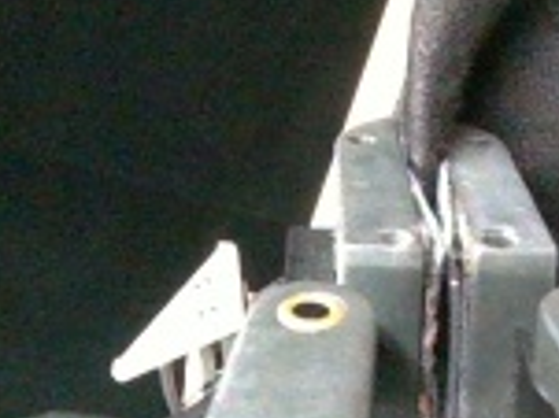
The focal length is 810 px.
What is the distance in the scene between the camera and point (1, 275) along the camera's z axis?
48.46 inches

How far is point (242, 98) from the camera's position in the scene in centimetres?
129.7

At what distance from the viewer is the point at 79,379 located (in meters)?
1.354

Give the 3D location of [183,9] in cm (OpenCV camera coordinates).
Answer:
(-14.3, -30.2, 120.2)

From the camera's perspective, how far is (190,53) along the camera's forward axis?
1.231m

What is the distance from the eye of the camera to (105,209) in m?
1.263

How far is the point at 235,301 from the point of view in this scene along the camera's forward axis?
0.431 meters

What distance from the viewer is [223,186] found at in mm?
1339

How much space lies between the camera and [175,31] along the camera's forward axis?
3.965ft

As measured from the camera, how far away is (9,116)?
114.9 centimetres

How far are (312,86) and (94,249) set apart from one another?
0.439m

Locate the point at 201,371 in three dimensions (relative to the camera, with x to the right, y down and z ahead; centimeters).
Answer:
(-4.0, 8.5, 43.9)

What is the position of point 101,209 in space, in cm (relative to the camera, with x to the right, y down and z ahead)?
(-26.9, -0.3, 126.1)

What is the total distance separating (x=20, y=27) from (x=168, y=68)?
0.221m
